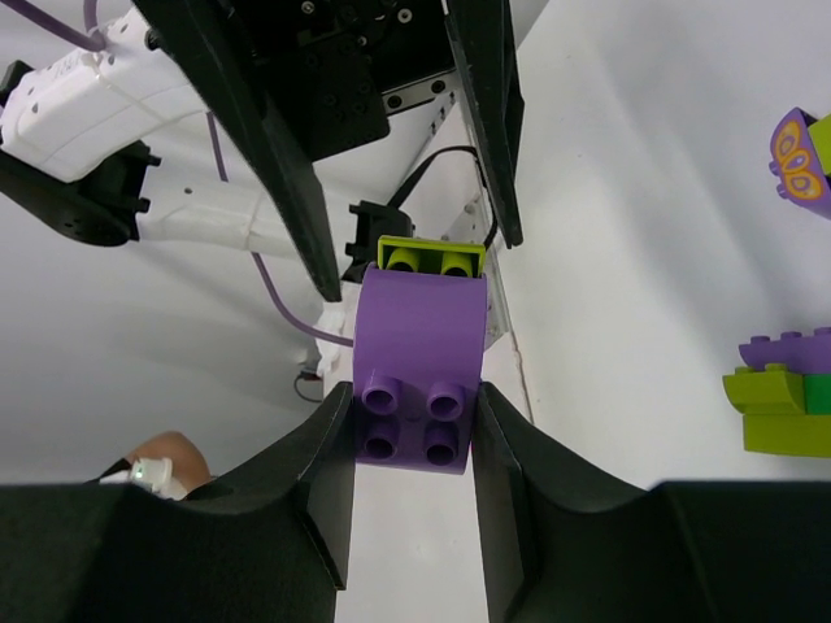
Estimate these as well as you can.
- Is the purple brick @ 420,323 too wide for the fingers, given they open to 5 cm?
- no
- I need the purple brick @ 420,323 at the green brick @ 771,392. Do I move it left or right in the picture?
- right
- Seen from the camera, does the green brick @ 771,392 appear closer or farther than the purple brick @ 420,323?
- farther
